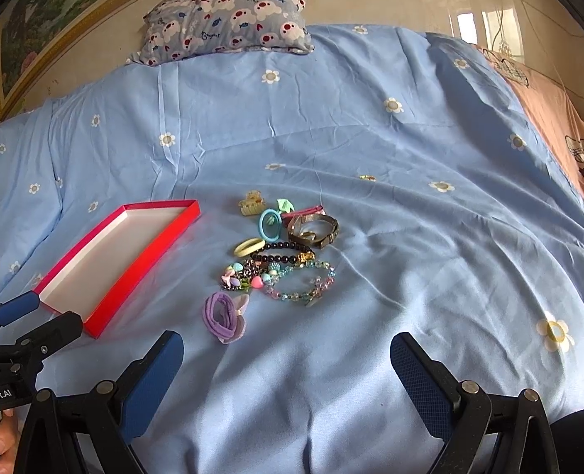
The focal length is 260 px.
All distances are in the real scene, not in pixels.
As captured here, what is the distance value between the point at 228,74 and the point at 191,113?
5.86 inches

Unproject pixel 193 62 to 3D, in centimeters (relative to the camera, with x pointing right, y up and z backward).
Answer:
(-27.9, 51.9, -58.1)

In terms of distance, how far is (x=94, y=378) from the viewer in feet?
0.517

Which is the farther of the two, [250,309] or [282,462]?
[250,309]

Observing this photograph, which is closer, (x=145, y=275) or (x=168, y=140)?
(x=145, y=275)

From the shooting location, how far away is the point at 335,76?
56.4cm

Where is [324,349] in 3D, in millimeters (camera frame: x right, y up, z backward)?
(22, -76, -160)

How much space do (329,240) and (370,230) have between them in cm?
5.3

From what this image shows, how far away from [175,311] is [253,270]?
0.093 metres

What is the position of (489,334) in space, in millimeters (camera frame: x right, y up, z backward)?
(156, -72, -145)

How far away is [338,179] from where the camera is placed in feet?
1.349

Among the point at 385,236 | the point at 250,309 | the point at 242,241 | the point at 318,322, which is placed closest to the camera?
the point at 318,322

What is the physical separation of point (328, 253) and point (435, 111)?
0.531 m

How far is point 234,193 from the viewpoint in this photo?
449 millimetres

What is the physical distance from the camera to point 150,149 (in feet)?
1.978

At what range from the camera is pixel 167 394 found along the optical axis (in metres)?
0.147

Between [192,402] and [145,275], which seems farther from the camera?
[145,275]

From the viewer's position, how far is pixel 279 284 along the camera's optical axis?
0.243 metres

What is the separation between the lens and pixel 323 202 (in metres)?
0.361

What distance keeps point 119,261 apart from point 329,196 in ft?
1.119

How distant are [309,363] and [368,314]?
0.061 meters

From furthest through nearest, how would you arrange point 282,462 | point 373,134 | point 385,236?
point 373,134 > point 385,236 > point 282,462

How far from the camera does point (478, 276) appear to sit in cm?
19.9
